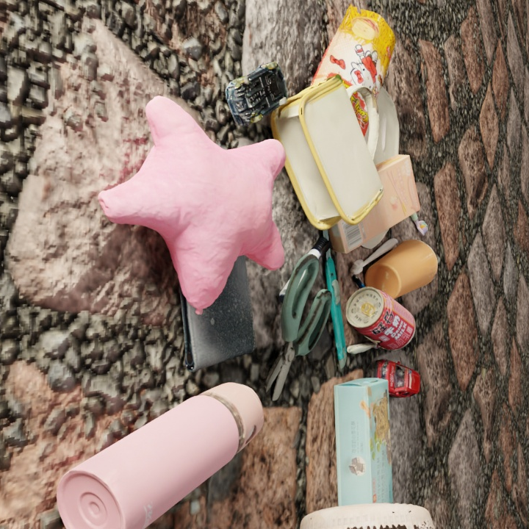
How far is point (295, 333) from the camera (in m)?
0.778
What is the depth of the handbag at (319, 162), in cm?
83.5
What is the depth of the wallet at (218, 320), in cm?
65.4
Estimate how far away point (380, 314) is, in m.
0.912
